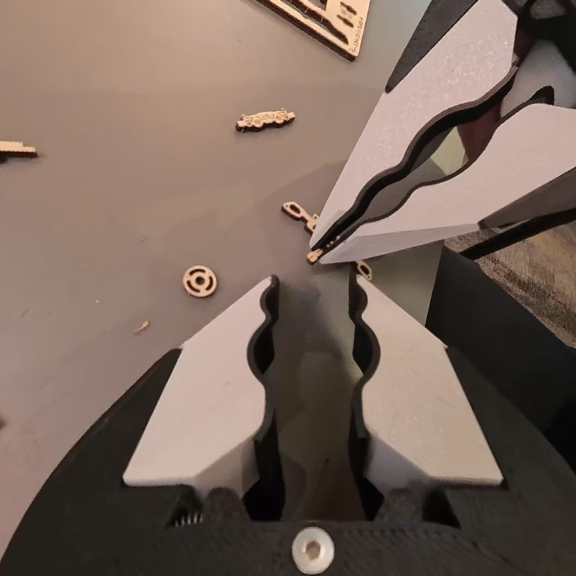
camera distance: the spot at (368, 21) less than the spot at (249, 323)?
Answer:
no
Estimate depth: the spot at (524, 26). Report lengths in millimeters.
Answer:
114
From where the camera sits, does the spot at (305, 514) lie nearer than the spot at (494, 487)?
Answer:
no
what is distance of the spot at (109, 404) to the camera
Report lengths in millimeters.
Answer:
122
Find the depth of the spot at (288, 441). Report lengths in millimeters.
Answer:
139
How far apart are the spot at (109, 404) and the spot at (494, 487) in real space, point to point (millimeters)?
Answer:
120
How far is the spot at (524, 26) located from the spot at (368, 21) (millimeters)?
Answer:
149
